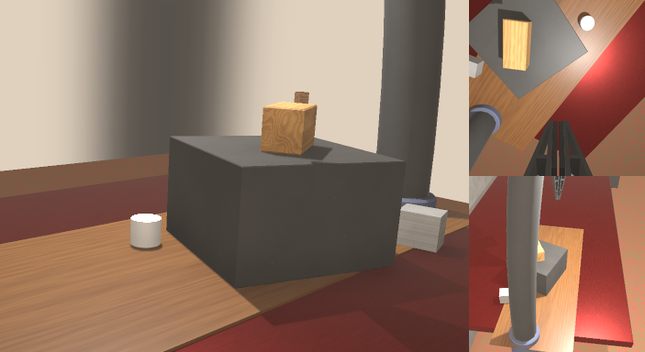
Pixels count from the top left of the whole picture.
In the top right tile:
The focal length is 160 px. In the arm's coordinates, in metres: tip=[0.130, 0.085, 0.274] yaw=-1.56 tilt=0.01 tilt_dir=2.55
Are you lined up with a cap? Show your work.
Cap: at (587, 23)
Spot straight below the gripper: (558, 54)
Offset right in the image ~ 0.059 m
Offset up in the image ~ 0.050 m
Image right, in the arm's axes = (cos(yaw), sin(yaw)) = (cos(-1.56), sin(-1.56)) = (0.011, -1.000)
Image up, in the arm's axes = (-sin(yaw), cos(yaw)) = (1.000, 0.011)
Move = offset right * image right + offset up * image up = 0.059 * (0.011, -1.000) + 0.050 * (1.000, 0.011) = (0.051, -0.058) m
New position = tip + move = (0.130, 0.085) + (0.051, -0.058) = (0.181, 0.027) m
Length of the move = sqrt(0.051**2 + (-0.058)**2) = 0.077 m
Lined up (within 0.02 m)? 0.077 >= 0.02, so no
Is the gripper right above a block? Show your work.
Block: at (516, 44)
Spot straight below the gripper: (558, 54)
Offset right in the image ~ -0.063 m
Offset up in the image ~ 0.025 m
Image right, in the arm's axes = (cos(yaw), sin(yaw)) = (cos(-1.56), sin(-1.56)) = (0.011, -1.000)
Image up, in the arm's axes = (-sin(yaw), cos(yaw)) = (1.000, 0.011)
Move = offset right * image right + offset up * image up = -0.063 * (0.011, -1.000) + 0.025 * (1.000, 0.011) = (0.024, 0.063) m
New position = tip + move = (0.130, 0.085) + (0.024, 0.063) = (0.154, 0.148) m
Length of the move = sqrt(0.024**2 + 0.063**2) = 0.067 m
Lined up (within 0.02 m)? 0.067 >= 0.02, so no
